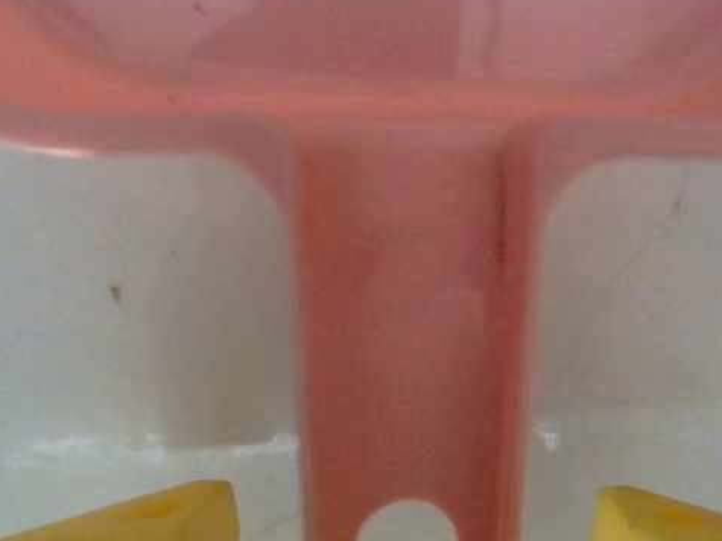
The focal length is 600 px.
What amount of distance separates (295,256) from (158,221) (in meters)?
0.022

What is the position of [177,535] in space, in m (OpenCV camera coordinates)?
(-0.023, 0.033, 0.075)

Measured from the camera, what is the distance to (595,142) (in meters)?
0.091

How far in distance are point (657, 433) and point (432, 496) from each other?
4.6cm

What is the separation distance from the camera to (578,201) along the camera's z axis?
0.311 ft

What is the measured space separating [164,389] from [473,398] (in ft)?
0.171

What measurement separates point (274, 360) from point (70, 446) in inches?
1.55

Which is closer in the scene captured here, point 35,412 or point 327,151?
point 327,151

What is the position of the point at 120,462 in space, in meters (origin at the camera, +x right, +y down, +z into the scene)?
(-0.042, 0.034, 0.107)

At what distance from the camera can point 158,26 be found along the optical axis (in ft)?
0.288

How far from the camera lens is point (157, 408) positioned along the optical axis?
10.4 centimetres

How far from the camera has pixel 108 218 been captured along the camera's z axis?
0.095 metres

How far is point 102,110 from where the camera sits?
92mm

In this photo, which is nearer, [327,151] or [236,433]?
[327,151]

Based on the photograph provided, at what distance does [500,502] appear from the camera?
0.329 ft

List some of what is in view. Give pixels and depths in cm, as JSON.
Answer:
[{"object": "dustpan", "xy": [403, 391], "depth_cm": 9.2}]

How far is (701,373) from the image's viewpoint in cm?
10.3
